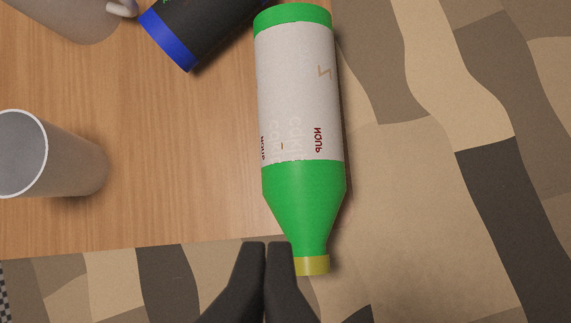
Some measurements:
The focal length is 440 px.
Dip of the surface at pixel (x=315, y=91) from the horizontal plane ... 32 degrees
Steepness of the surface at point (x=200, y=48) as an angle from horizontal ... 80 degrees
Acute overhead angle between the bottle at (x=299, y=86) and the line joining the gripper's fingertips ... 87 degrees
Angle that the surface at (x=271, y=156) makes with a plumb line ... 54 degrees
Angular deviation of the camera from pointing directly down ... 13 degrees
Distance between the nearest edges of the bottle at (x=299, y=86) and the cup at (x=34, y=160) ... 6 in
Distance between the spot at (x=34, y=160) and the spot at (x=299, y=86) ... 10 in
